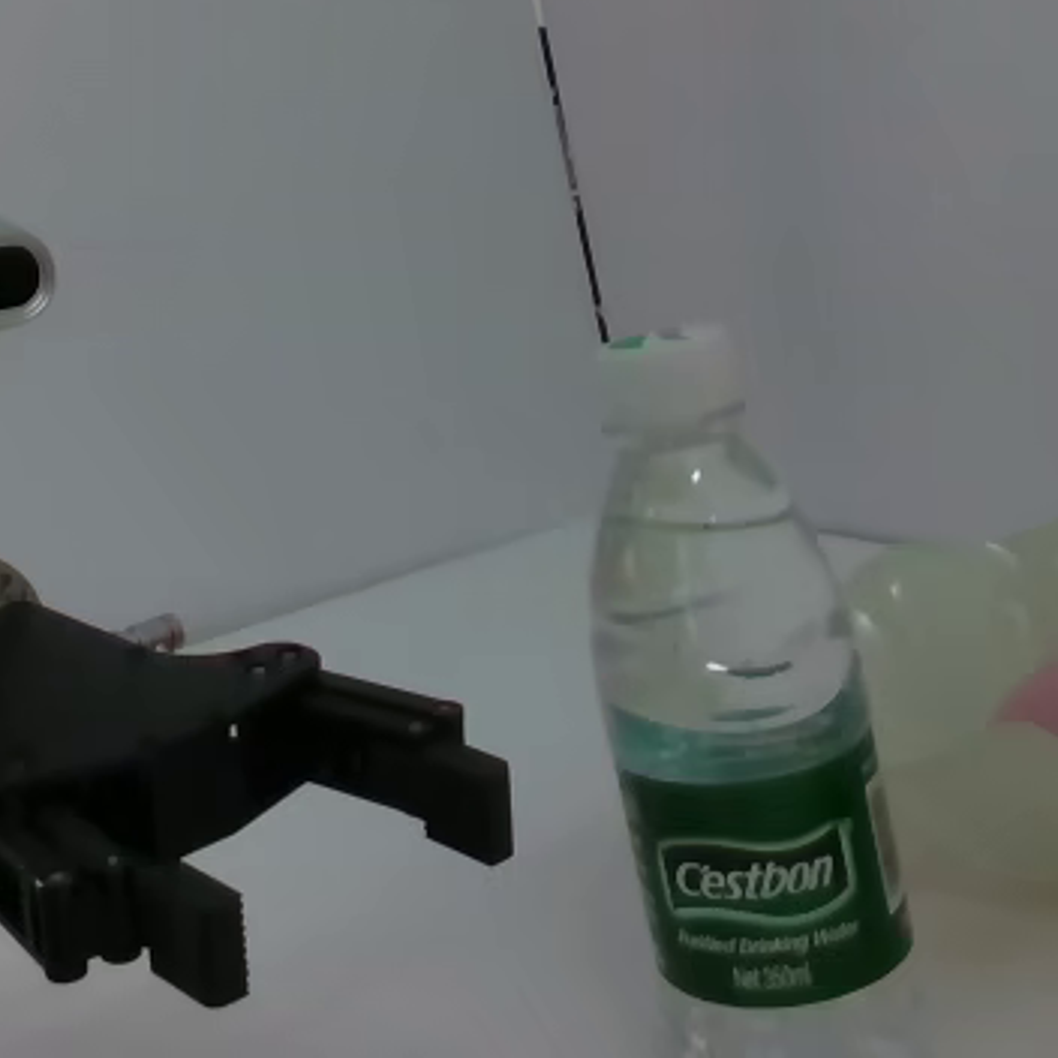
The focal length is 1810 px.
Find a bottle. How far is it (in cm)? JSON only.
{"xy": [722, 635], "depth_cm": 40.4}
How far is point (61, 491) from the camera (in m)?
0.928
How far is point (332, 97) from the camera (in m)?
0.965
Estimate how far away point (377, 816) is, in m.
0.662
